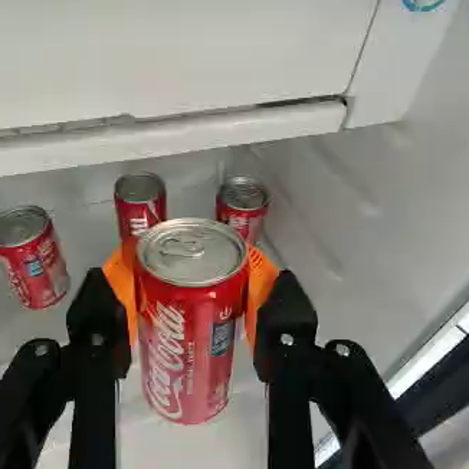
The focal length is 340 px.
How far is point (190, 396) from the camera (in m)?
0.180
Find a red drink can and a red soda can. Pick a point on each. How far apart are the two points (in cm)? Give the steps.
Red drink can: at (243, 199), depth ≈ 36.7 cm
Red soda can: at (138, 192), depth ≈ 36.9 cm
Offset in the image plane ≈ 11.3 cm
Depth offset = 36.9 - 36.7 = 0.2 cm
Distance = √(offset in the image plane² + depth offset²) = √(11.3² + 0.2²) = 11.3 cm
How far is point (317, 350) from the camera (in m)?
0.127
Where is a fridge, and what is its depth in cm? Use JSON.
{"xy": [384, 26], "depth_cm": 17.6}
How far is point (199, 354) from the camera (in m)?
0.164
